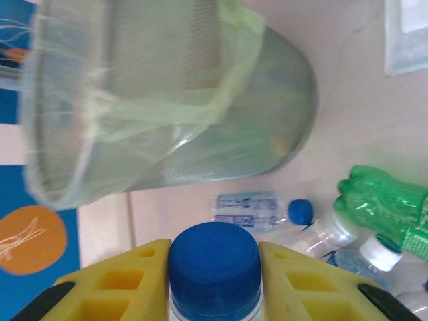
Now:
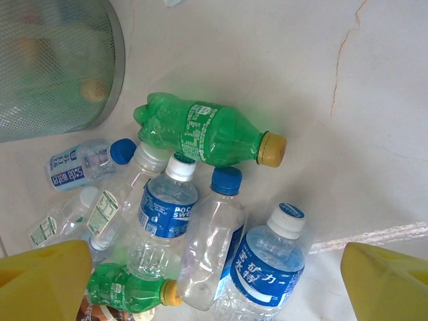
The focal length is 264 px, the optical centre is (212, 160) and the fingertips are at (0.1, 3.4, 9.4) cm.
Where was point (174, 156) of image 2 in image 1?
[376, 238]
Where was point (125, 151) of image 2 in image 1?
[305, 212]
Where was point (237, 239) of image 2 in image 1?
out of view
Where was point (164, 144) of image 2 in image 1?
[368, 223]
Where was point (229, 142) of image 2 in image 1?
out of view
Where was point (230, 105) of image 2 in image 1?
out of view
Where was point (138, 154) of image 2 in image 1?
[327, 222]
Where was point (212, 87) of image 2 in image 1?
out of view
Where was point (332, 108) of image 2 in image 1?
out of view
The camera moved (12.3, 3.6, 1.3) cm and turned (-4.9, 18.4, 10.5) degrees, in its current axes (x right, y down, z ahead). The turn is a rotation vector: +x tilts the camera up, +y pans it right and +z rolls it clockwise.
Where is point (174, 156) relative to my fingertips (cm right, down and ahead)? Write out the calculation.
Same point in image 1: (376, 238)
Lens distortion: small
With the camera's turn undone = (376, 238) rotated by (4.9, -18.4, -10.5) degrees = (281, 186)
Parallax in x = 281 − 174 = 107 px
Pixels from centre = 281 − 212 = 69 px
Depth = (focal length × move right − pixels from centre × move ahead) / parallax = (264 × 12.3 − 69 × 1.3) / 107 = (3247.2 − 89.7) / 107 = 3157.5 / 107 = 29.5 cm
Right of the camera = (x − centre x) × depth / focal length = (174 − 212) × 29.5 / 264 = -4.2 cm
Down from the camera = (y − centre y) × depth / focal length = (156 − 160) × 29.5 / 264 = -0.4 cm
From the fingertips = (right, down, depth) − fingertips = (-4.2, -0.4, 29.5) − (0.1, 3.4, 9.4) = (-4.3, -3.8, 20.1) cm
Would closing now pinch that exact spot? no
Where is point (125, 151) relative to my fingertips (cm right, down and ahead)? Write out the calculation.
Same point in image 1: (305, 212)
Lens distortion: small
With the camera's turn undone = (305, 212) rotated by (4.9, -18.4, -10.5) degrees = (222, 177)
Parallax in x = 222 − 125 = 97 px
Pixels from centre = 222 − 212 = 10 px
Depth = (focal length × move right − pixels from centre × move ahead) / parallax = (264 × 12.3 − 10 × 1.3) / 97 = (3247.2 − 13) / 97 = 3234.2 / 97 = 33.3 cm
Right of the camera = (x − centre x) × depth / focal length = (125 − 212) × 33.3 / 264 = -11.0 cm
Down from the camera = (y − centre y) × depth / focal length = (151 − 160) × 33.3 / 264 = -1.1 cm
From the fingertips = (right, down, depth) − fingertips = (-11.0, -1.1, 33.3) − (0.1, 3.4, 9.4) = (-11.1, -4.5, 23.9) cm
Would closing now pinch that exact spot? no
